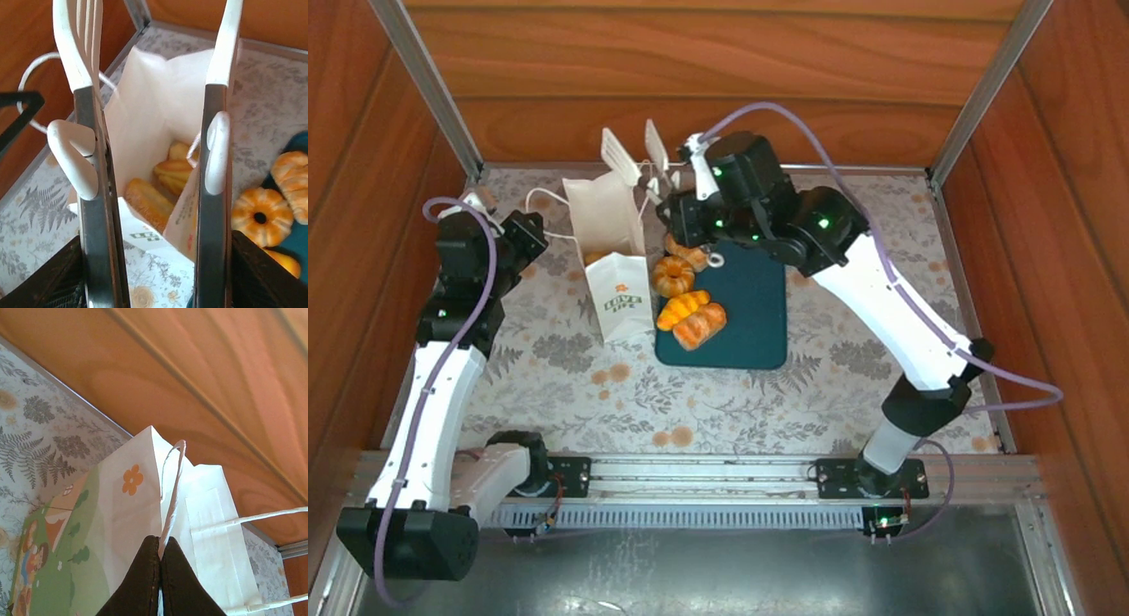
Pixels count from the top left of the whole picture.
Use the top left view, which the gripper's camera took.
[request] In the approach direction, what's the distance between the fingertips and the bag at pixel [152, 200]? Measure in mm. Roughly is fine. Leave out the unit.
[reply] 232
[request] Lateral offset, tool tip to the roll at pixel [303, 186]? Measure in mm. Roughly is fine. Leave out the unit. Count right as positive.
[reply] 219
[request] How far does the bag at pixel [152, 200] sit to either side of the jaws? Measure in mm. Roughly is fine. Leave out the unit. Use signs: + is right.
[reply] -2
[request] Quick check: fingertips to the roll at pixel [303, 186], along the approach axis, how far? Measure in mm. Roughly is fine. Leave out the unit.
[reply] 277
